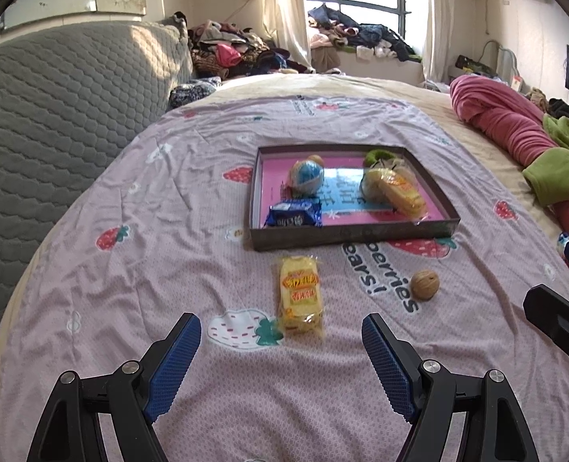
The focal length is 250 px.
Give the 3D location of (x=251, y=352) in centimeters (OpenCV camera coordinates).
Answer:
(-2.9, 10.9, 20.0)

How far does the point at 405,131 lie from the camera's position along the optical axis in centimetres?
57.1

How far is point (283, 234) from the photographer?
29.9 cm

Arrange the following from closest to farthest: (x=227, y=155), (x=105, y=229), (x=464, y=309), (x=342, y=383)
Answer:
1. (x=342, y=383)
2. (x=464, y=309)
3. (x=105, y=229)
4. (x=227, y=155)

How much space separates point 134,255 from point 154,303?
9.3 cm

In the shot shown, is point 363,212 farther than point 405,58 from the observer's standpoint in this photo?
No

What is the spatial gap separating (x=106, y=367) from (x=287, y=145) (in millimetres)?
455

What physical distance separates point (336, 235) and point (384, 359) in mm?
225

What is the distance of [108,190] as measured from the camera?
420mm

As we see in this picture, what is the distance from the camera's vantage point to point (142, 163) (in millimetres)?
500

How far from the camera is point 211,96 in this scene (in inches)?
41.44

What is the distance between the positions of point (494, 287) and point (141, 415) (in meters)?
0.362

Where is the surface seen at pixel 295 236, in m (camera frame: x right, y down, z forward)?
(0.014, 0.007, 0.301)

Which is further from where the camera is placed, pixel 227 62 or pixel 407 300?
pixel 227 62

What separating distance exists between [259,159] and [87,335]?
395 mm

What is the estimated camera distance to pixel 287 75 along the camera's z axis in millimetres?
1363

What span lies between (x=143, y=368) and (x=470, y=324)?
11.39 inches

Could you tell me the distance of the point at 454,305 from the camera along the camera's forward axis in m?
0.219

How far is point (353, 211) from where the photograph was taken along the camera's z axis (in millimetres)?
352

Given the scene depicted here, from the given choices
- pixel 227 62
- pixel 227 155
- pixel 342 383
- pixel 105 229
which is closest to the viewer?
pixel 342 383

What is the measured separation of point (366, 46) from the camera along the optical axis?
2075 mm

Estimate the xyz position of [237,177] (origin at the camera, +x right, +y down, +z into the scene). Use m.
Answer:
(-0.086, -0.099, 0.436)

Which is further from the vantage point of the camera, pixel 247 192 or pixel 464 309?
pixel 247 192
